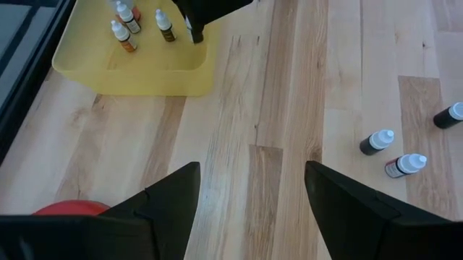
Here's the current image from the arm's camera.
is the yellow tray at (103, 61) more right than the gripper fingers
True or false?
false
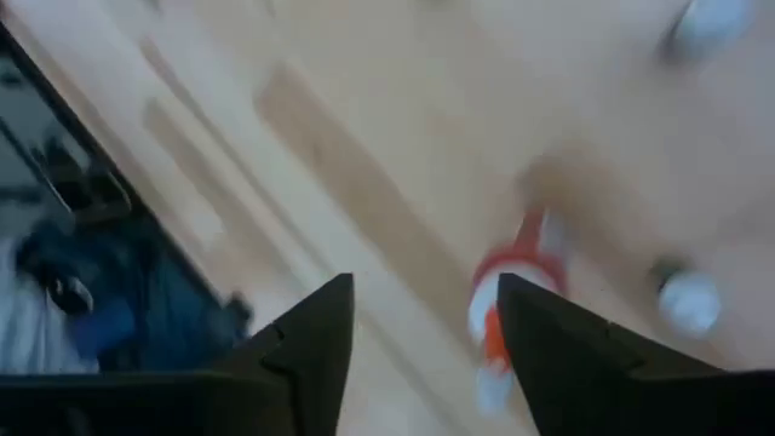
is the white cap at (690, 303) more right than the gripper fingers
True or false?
true
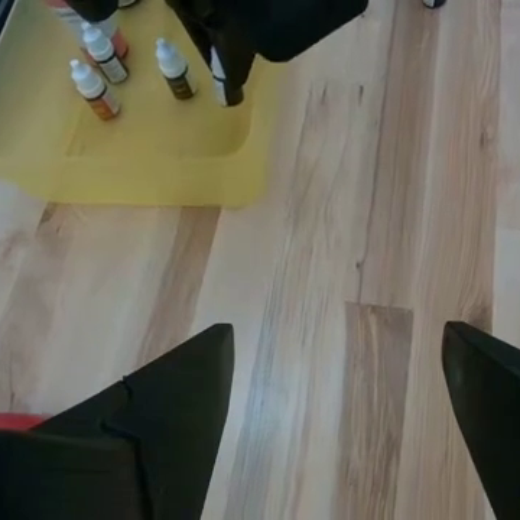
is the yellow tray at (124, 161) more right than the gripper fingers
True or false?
false
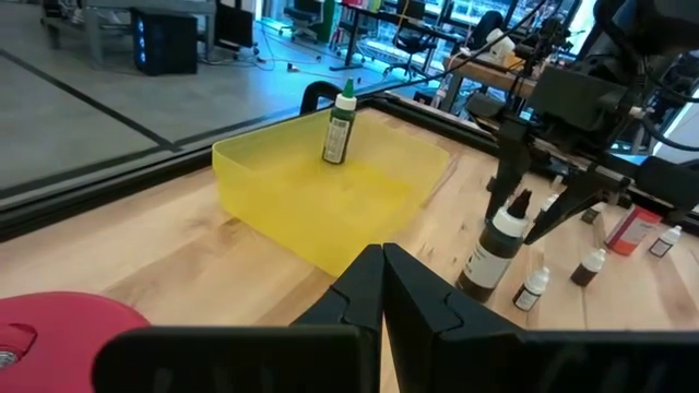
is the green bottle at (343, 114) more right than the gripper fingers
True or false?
false
